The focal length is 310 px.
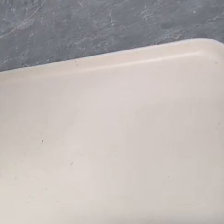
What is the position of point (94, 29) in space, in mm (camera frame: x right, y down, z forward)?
(-25, -92, 401)

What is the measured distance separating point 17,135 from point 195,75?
0.608 feet

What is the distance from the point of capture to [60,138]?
302 mm

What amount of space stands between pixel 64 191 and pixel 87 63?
0.470 ft

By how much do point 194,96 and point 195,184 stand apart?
8.1 cm

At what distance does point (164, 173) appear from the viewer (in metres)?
0.247

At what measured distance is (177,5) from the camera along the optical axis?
14.87 inches

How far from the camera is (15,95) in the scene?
36.6cm

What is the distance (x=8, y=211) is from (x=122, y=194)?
10.8 cm

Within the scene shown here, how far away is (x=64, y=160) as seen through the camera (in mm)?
284

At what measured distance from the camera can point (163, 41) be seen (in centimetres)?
34.7

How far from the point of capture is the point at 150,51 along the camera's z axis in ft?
1.070

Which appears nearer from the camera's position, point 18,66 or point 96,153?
point 96,153

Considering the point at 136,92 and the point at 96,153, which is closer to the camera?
the point at 96,153

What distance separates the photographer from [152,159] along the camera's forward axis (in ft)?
0.849

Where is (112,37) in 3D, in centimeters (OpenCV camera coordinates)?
(-0.3, -7.8, 38.0)

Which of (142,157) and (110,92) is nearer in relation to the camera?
(142,157)
